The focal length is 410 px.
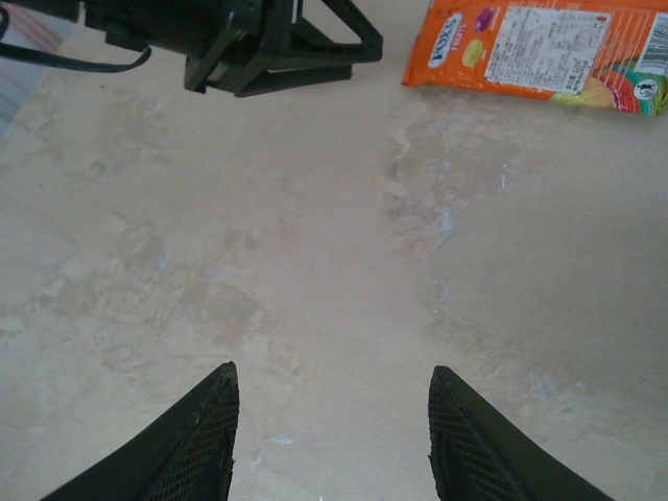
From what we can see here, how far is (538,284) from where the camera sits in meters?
0.228

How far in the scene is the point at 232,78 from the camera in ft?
0.752

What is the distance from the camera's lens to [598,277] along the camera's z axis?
0.716 ft

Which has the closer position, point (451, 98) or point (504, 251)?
point (504, 251)

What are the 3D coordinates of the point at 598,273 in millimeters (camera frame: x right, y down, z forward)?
(143, 14, 219)

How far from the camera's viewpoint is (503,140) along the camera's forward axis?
0.869ft

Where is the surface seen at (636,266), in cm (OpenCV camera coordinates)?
(16.0, 1.0, 21.4)

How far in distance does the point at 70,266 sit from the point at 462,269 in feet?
1.107

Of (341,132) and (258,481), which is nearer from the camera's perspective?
(258,481)

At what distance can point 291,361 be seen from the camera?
0.263 meters

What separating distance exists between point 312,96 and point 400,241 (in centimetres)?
15.2

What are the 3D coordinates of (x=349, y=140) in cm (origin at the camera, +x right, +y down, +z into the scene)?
(1.3, -8.1, 30.8)

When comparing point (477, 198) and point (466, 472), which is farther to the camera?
point (477, 198)

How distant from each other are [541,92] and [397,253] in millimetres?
134

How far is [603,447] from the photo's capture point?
0.633 ft

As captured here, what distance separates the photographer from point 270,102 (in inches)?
13.84

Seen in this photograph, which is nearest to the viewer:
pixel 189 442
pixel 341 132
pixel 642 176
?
pixel 189 442

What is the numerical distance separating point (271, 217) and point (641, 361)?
0.238 metres

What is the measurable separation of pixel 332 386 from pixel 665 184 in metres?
0.219

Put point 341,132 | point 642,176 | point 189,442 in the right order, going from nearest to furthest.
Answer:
point 189,442 → point 642,176 → point 341,132

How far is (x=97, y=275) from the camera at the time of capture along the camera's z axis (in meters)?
0.352

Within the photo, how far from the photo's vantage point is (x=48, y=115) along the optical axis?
47.3 centimetres

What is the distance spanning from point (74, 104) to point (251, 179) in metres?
0.284
